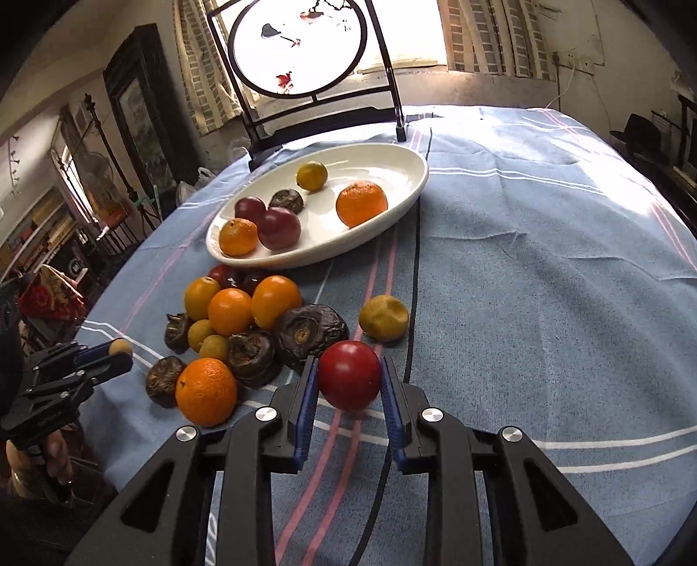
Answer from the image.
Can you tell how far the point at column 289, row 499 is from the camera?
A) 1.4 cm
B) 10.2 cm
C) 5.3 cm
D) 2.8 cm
B)
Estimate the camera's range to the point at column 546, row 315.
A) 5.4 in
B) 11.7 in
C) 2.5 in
A)
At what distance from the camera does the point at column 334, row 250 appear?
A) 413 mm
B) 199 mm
B)
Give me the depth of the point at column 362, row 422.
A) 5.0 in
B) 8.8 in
A)
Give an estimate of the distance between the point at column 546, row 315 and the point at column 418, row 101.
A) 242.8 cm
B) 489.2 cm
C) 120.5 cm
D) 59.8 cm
C)
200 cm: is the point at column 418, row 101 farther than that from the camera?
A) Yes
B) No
B)
